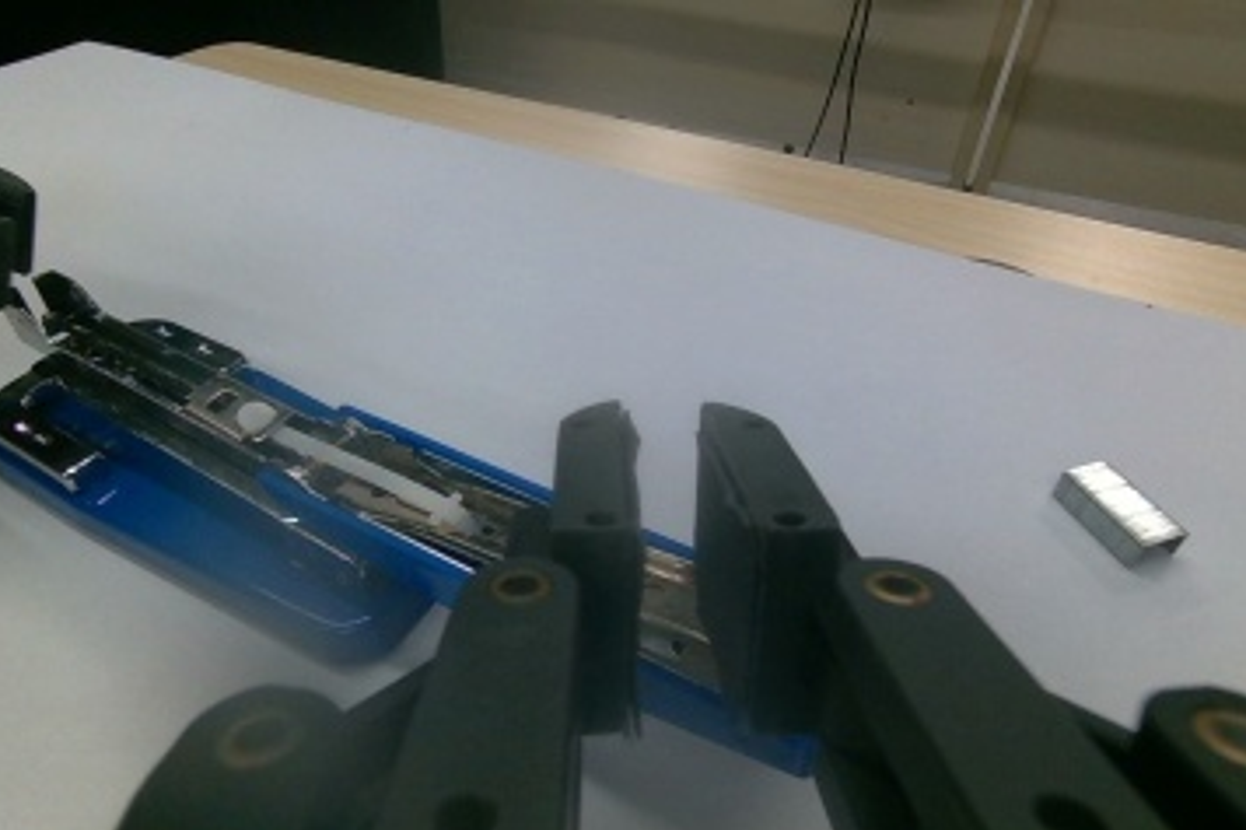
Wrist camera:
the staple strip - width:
1.5 cm
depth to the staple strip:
16.8 cm
